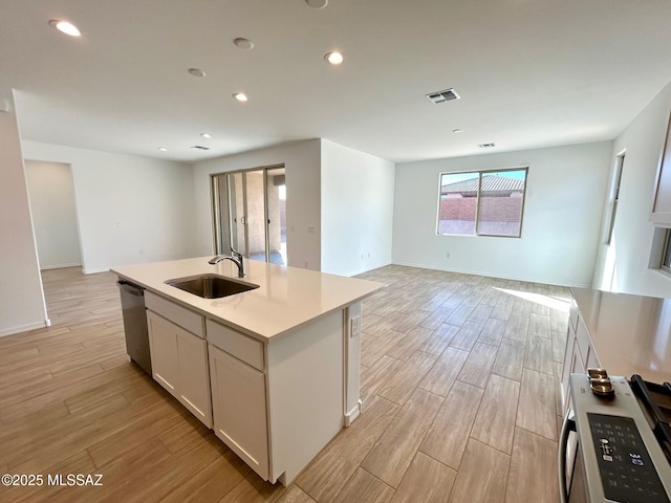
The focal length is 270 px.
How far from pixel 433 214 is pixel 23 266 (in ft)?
22.5

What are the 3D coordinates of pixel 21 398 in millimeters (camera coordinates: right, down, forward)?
(-2316, 1087, 2006)

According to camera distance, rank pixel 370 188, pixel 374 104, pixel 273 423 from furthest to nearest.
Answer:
pixel 370 188, pixel 374 104, pixel 273 423

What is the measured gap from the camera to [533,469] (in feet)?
4.86

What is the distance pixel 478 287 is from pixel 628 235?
2.21m

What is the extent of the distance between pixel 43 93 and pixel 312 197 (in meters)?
3.41

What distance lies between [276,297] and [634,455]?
1484mm

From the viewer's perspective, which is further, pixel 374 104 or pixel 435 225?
pixel 435 225

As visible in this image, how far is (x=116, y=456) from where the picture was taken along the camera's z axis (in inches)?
60.8

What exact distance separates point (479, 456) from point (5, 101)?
16.7 ft

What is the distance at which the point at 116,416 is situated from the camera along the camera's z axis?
72.6 inches

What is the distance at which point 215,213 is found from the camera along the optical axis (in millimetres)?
6945

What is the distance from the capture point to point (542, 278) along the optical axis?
5355 millimetres

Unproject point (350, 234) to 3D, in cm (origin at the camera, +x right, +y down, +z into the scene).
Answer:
(31, -36, 560)

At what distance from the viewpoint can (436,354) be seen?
2.69 m

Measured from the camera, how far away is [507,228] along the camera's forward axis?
18.7ft

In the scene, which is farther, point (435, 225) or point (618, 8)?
point (435, 225)

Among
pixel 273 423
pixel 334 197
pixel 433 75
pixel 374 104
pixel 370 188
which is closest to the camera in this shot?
pixel 273 423

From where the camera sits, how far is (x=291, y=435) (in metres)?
1.38

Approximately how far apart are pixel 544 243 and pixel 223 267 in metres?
5.79

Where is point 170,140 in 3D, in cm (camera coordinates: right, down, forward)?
(-295, -198, 486)

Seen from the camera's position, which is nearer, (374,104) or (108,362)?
(108,362)

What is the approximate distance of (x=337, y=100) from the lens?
3012 millimetres
